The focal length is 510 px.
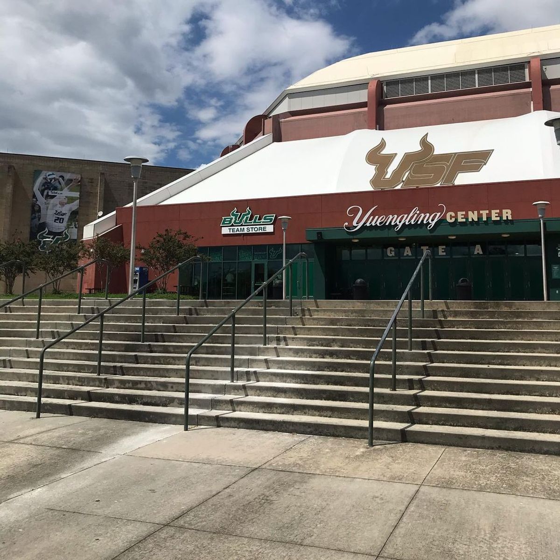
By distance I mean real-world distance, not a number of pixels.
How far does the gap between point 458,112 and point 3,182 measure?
4134 cm

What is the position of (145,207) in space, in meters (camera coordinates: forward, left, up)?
(29.33, 7.75, 4.15)

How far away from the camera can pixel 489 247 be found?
941 inches

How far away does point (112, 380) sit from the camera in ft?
29.6

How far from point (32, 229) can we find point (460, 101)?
40.5m

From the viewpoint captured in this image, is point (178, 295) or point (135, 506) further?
point (178, 295)

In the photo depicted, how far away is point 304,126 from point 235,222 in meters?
12.5

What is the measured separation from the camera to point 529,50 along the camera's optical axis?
1384 inches

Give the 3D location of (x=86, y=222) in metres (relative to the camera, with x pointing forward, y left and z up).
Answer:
(52.94, 20.14, 5.94)

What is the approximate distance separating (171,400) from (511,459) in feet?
16.3

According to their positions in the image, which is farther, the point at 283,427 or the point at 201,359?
the point at 201,359

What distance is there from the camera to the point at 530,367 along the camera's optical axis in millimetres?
7535

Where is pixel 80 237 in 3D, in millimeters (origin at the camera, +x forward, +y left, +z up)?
(52156, 20365, 4369)

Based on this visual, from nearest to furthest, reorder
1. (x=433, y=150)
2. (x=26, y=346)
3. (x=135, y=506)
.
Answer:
1. (x=135, y=506)
2. (x=26, y=346)
3. (x=433, y=150)

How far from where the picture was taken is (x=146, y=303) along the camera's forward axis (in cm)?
1314

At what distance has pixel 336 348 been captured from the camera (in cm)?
900

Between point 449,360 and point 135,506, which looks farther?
point 449,360

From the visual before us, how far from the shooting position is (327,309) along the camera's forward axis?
35.1 ft

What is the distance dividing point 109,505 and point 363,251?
2215cm

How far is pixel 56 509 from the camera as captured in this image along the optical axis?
4.56 metres

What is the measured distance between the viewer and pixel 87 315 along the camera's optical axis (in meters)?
12.8

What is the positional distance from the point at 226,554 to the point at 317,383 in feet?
14.7

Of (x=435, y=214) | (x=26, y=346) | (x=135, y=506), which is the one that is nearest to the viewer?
(x=135, y=506)
